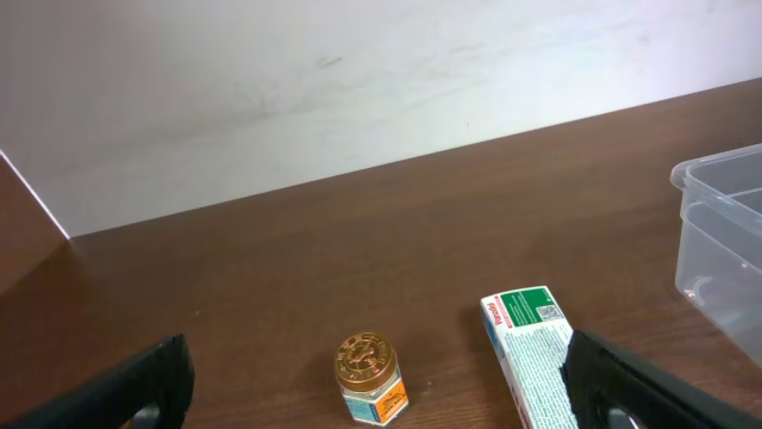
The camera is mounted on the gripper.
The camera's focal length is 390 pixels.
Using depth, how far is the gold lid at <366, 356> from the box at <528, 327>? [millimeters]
112
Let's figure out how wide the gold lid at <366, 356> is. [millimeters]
40
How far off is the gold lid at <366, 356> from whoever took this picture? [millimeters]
241
